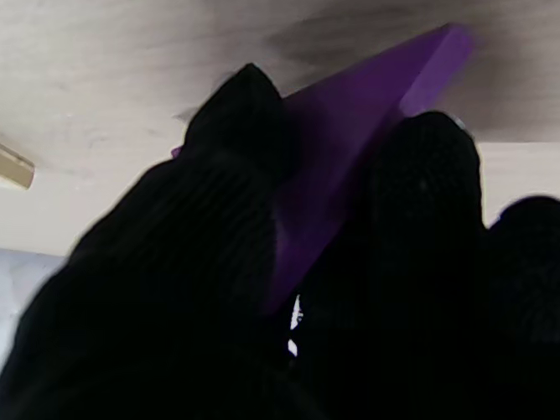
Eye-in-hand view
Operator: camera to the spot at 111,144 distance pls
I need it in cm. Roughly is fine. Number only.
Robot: 18
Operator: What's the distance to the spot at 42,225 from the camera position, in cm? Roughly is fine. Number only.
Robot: 41
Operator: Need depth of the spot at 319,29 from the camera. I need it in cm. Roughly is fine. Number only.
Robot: 9
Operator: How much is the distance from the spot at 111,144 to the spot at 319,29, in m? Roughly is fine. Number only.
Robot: 0.12
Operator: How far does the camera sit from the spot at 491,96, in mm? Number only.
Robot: 98
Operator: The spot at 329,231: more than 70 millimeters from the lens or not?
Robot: yes
